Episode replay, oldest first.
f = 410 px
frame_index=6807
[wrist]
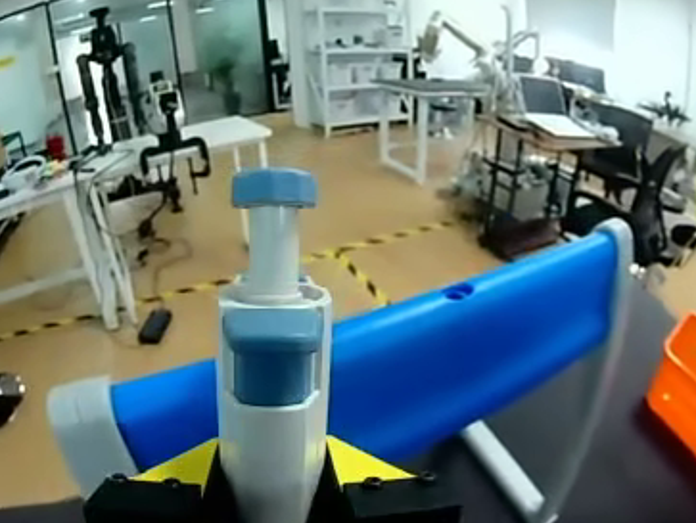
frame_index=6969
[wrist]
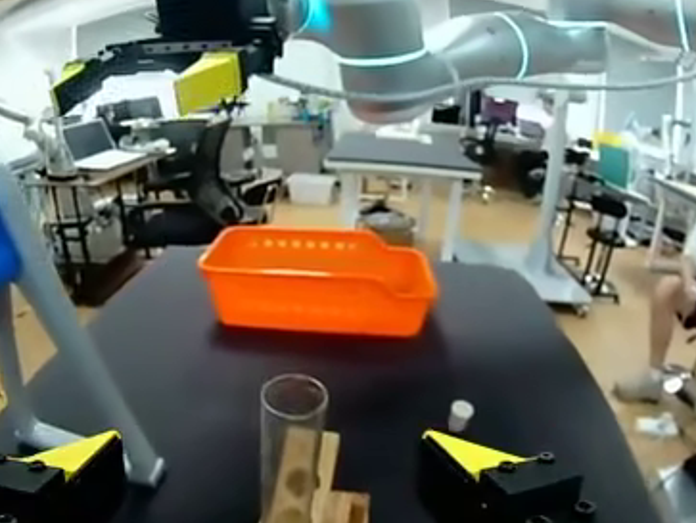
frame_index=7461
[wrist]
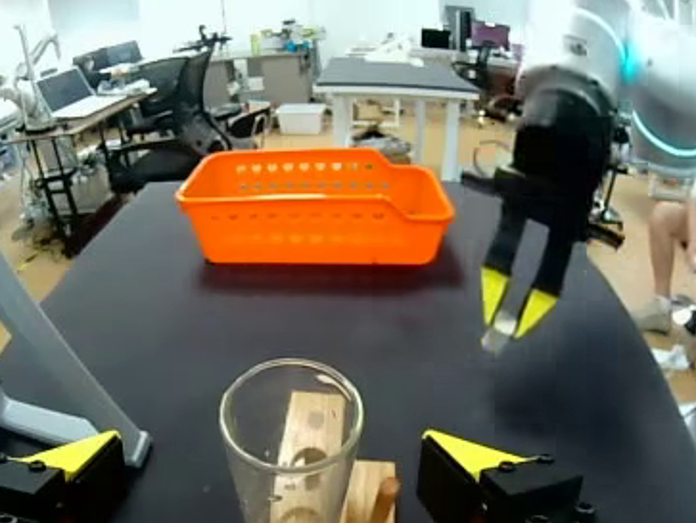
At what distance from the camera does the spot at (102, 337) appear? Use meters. 0.34
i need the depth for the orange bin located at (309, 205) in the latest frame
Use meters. 0.40
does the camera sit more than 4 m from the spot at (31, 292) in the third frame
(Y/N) N
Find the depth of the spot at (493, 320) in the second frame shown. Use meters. 0.57
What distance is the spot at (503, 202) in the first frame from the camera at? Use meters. 2.42
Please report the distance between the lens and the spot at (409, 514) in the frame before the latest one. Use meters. 0.28
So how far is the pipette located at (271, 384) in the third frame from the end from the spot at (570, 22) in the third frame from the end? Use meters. 6.34
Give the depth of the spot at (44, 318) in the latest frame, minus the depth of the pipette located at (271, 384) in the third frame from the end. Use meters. 0.10
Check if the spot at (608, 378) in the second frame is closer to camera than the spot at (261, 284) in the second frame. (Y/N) N
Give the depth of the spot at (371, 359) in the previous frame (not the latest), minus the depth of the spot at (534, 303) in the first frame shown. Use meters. 0.30
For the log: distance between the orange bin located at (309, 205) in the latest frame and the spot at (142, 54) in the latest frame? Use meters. 5.59
